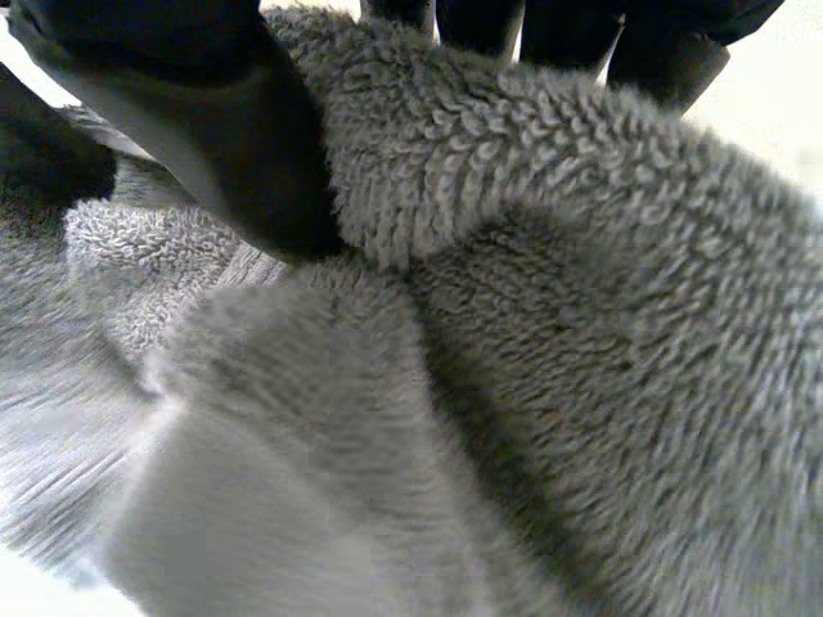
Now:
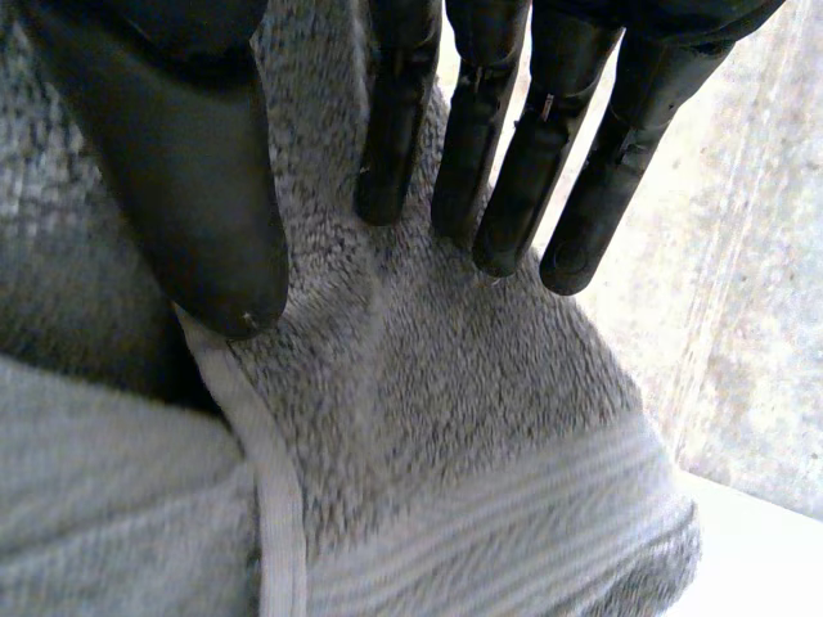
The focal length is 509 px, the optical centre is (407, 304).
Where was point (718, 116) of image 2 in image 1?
out of view
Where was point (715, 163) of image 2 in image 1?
out of view
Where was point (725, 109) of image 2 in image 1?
out of view
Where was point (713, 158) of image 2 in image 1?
out of view
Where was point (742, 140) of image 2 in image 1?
out of view
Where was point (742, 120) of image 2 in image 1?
out of view
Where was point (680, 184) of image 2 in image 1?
out of view
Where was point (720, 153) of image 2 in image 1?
out of view
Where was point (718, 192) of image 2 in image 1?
out of view
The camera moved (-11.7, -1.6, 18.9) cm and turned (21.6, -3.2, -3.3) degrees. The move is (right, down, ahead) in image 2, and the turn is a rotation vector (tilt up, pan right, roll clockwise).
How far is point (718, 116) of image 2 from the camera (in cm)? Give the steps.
Same point in image 1: out of view, so can't triangulate
Depth ~ 51.9 cm
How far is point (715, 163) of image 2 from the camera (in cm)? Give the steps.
Same point in image 1: out of view, so can't triangulate
Depth ~ 51.7 cm
